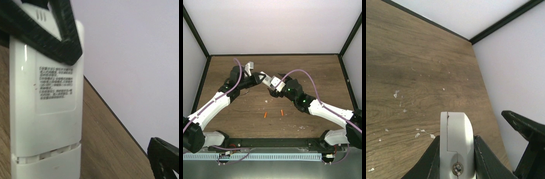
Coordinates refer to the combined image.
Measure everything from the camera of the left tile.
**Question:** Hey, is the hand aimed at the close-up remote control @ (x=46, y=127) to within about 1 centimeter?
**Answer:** no

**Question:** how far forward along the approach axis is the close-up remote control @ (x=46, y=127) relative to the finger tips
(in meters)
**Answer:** Something like 0.009 meters.

